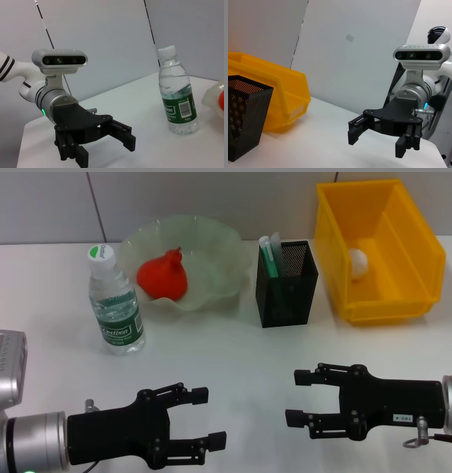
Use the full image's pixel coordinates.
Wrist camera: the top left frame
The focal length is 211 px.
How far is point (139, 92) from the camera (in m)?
0.750
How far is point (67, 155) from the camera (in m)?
0.270
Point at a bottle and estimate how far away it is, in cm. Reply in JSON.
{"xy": [176, 96], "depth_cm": 40.5}
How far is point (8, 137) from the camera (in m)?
0.795
